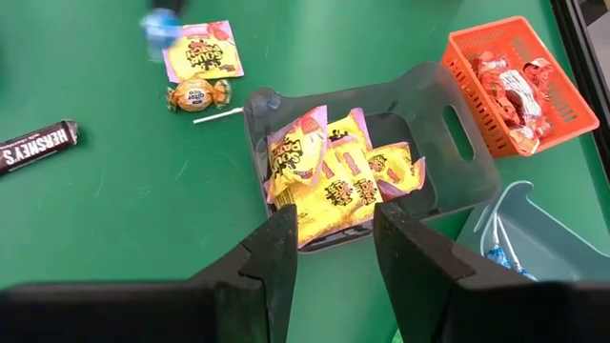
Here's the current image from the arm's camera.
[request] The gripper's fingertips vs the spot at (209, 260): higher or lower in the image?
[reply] Higher.
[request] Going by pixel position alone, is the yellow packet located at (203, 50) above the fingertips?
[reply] Yes.
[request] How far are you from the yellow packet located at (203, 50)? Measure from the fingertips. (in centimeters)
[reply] 30.3 cm.
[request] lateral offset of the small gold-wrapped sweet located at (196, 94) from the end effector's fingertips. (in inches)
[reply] 4.6 in left.
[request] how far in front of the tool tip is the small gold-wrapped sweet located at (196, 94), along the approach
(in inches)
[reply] 8.7 in.
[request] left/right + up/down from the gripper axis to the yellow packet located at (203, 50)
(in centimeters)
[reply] 12.2 cm left; 6.0 cm up.
